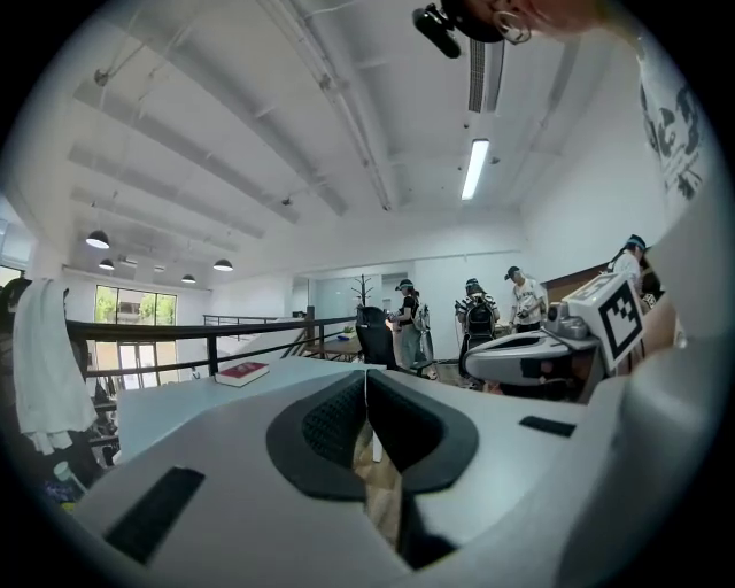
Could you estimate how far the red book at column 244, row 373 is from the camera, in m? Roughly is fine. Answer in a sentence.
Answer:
From the lens, the red book at column 244, row 373 is about 0.72m away.
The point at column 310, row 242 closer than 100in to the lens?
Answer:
No.
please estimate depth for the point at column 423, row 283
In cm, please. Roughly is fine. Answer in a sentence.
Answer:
The point at column 423, row 283 has a depth from the camera of 378cm.
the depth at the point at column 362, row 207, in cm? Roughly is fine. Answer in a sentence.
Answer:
The point at column 362, row 207 is at a depth of 417cm.
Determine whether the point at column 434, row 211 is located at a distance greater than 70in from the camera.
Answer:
Yes.
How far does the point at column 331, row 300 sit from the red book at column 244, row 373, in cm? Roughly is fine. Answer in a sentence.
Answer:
The segment joining the red book at column 244, row 373 and the point at column 331, row 300 has a length of 472cm.
